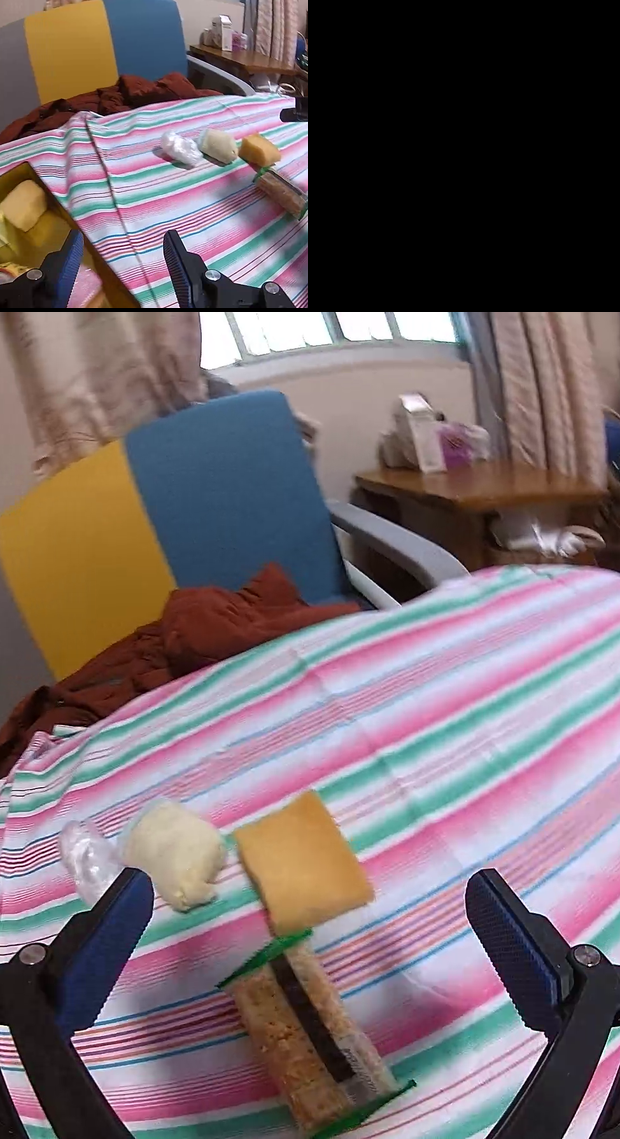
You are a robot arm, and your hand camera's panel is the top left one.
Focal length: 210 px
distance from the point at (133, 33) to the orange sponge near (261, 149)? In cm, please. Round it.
about 81 centimeters

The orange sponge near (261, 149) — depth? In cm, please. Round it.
about 34 centimeters

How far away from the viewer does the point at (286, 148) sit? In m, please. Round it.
about 0.40 meters

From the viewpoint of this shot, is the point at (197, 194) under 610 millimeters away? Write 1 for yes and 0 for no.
1

